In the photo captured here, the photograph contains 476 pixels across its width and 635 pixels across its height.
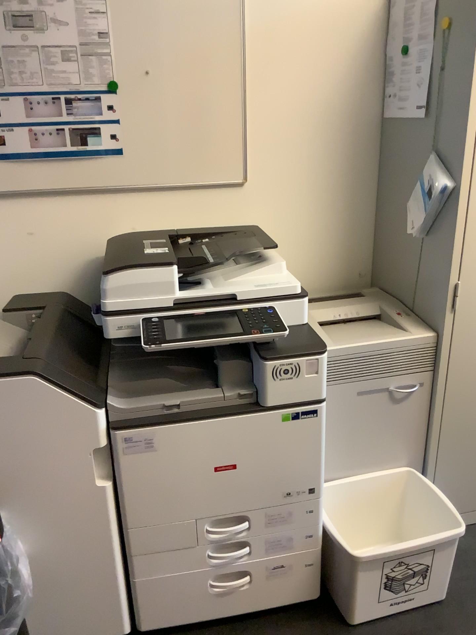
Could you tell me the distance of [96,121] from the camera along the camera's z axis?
5.56 ft

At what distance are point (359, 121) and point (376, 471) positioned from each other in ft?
4.11

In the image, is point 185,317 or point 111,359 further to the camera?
point 111,359

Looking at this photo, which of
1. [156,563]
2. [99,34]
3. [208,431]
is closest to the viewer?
[208,431]

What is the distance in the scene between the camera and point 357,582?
5.19ft

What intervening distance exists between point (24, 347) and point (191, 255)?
21.7 inches

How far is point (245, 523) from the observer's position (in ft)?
5.05

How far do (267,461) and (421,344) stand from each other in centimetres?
65

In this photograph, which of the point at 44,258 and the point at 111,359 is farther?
the point at 44,258

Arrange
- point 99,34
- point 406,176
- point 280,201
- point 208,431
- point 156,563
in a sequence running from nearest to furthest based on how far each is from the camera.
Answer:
point 208,431, point 156,563, point 99,34, point 406,176, point 280,201

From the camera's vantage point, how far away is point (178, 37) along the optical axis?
1.67m

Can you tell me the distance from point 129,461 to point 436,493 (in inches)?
40.2

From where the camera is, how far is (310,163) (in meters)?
1.92

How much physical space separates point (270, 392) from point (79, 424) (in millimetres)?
495

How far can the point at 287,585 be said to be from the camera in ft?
5.42

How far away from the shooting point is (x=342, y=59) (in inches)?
71.9

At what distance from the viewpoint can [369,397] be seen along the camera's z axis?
174cm

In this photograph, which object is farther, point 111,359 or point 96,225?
point 96,225

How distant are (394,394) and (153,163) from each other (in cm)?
112

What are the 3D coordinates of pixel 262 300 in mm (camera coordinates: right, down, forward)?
(72, -29, 1470)

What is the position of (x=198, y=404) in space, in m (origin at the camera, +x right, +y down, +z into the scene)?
(-0.10, 0.25, 1.40)

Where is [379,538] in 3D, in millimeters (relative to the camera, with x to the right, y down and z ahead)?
(510, 816, 1887)

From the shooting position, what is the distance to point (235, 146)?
183cm
